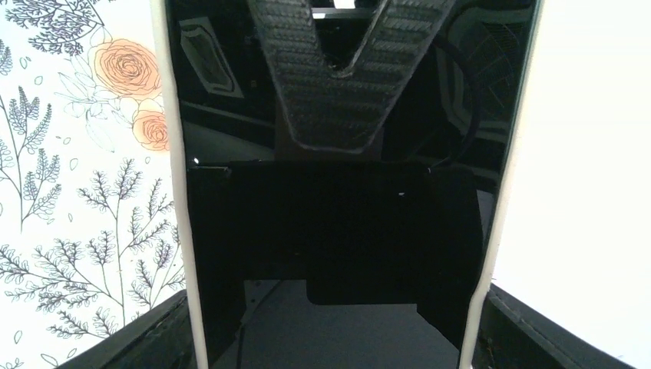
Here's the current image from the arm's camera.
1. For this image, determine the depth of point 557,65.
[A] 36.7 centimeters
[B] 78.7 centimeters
[A]
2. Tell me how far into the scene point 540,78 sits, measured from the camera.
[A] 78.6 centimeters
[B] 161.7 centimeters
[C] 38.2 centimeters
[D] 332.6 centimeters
[C]
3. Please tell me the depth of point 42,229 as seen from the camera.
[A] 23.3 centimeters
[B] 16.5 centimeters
[B]
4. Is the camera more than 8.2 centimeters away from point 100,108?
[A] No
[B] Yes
[B]
